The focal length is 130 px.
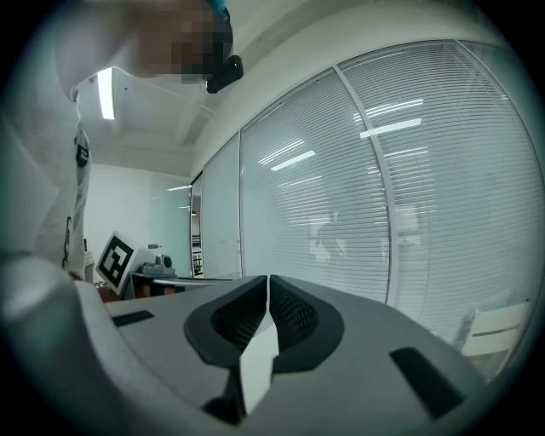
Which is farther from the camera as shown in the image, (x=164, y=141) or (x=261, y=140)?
(x=164, y=141)

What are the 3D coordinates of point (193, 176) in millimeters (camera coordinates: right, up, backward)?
(-1683, 819, -2419)

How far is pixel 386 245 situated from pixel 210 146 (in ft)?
8.010

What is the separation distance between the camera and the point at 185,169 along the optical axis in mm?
2626

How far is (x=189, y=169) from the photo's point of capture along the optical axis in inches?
106.17

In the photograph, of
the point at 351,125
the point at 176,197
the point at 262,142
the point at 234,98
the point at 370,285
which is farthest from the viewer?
the point at 176,197

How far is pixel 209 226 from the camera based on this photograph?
1623 millimetres

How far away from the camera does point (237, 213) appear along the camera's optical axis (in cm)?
118.0

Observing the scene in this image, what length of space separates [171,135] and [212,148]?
178.1 cm

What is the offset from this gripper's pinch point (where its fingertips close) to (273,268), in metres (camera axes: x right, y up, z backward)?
(0.011, -0.321, -0.754)

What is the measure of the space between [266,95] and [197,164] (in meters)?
1.973

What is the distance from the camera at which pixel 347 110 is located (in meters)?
0.565

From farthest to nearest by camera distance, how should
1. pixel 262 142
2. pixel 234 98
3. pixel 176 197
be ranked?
pixel 176 197 > pixel 234 98 > pixel 262 142

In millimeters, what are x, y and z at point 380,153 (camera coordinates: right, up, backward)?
(488, 281, -453)

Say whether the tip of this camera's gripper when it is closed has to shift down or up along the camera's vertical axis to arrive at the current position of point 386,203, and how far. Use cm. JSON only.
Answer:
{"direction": "up", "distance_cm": 10.4}

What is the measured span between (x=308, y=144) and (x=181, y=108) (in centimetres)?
272.6

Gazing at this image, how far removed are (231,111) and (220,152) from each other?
0.625m

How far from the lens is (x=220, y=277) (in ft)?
4.430

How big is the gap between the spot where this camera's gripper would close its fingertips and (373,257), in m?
0.620

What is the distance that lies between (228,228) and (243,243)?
286mm

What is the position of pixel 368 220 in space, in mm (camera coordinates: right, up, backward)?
(441, -23, -518)

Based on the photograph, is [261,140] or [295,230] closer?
[295,230]

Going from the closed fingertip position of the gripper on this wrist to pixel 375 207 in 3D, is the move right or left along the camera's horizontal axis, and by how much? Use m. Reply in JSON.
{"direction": "right", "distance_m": 0.477}

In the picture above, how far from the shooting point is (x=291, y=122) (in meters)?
0.836

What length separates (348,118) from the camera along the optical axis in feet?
1.856

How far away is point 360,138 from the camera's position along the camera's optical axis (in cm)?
53.4

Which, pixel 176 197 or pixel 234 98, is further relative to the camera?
pixel 176 197
